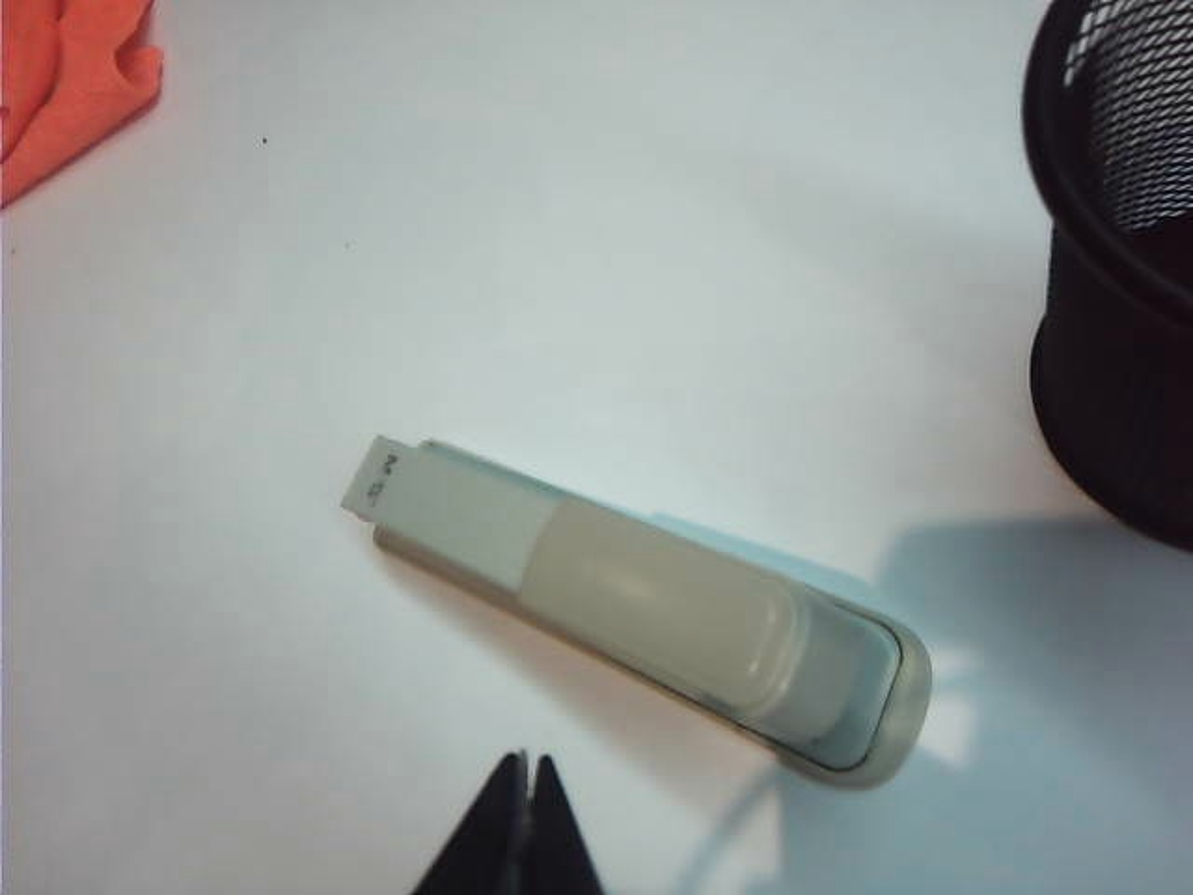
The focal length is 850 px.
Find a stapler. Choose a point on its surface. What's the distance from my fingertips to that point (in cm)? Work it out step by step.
Where the fingertips would meet: pixel (527, 774), depth ≈ 9.6 cm
Stapler: pixel (636, 606), depth ≈ 16.7 cm
Ahead = object depth − fingertip depth = 16.7 − 9.6 = 7.1 cm
Right of the fingertips ≈ 1.5 cm
Down from the fingertips ≈ -0.5 cm
Total distance = √(ahead² + right² + down²) = √(7.1² + 1.5² + (-0.5)²) = 7.3 cm
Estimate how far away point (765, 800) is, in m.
0.20
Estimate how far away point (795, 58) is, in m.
0.27
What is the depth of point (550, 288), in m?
0.28
